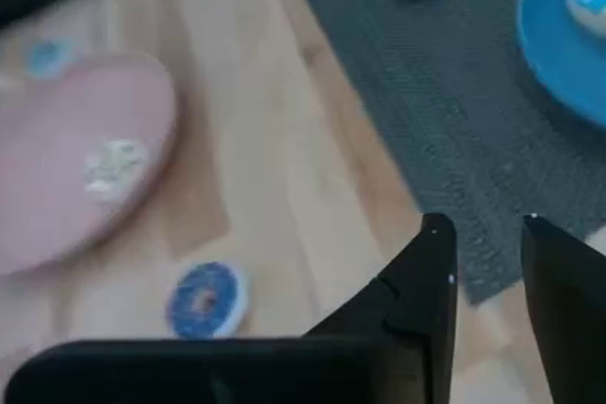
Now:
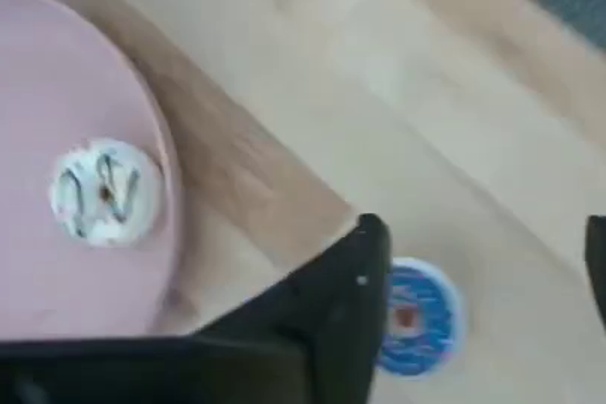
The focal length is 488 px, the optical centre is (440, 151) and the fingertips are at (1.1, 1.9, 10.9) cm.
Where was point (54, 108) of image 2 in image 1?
[130, 120]
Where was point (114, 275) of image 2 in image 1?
[77, 214]
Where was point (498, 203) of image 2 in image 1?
[305, 254]
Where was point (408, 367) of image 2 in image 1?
[185, 330]
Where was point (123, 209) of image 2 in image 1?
[115, 175]
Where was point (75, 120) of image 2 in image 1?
[132, 126]
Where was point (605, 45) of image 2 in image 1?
[414, 190]
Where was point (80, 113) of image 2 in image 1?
[139, 127]
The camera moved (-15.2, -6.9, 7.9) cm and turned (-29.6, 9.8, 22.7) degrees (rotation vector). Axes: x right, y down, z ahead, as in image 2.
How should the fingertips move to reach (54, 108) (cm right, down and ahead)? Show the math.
In image 1: (130, 120)
Lens distortion: small
Without the rotation = (130, 120) rotated by (29.6, -9.8, -22.7) degrees = (-91, 4)
Shift in x = -91 - 54 = -145 px
Pixels from centre = -91 - 440 = -531 px
Depth = (focal length · move right - pixels from centre · move ahead) / shift = (488 · (-15.2) - (-531) · 7.9) / (-145) = (-7417.6 - (-4194.9)) / (-145) = -3222.7 / (-145) = 22.2 cm
Right of the camera ≈ -17.8 cm
Down from the camera ≈ -2.0 cm
From the fingertips = (right, down, depth) - fingertips = (-17.8, -2.0, 22.2) - (1.1, 1.9, 10.9) = (-18.9, -3.9, 11.3) cm
Is that point where the fingertips would close? no
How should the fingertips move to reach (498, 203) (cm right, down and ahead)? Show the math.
In image 1: (305, 254)
Lens distortion: small
Without the rotation = (305, 254) rotated by (29.6, -9.8, -22.7) degrees = (214, 66)
Shift in x = 214 - 498 = -284 px
Pixels from centre = 214 - 440 = -226 px
Depth = (focal length · move right - pixels from centre · move ahead) / shift = (488 · (-15.2) - (-226) · 7.9) / (-284) = (-7417.6 - (-1785.4)) / (-284) = -5632.2 / (-284) = 19.8 cm
Right of the camera = (x - centre x) · depth / focal length = (498 - 440) · 19.8 / 488 = 2.4 cm
Down from the camera = (y - centre y) · depth / focal length = (203 - 151) · 19.8 / 488 = 2.1 cm
From the fingertips = (right, down, depth) - fingertips = (2.4, 2.1, 19.8) - (1.1, 1.9, 10.9) = (1.3, 0.2, 8.9) cm
Is that point where the fingertips would close? no
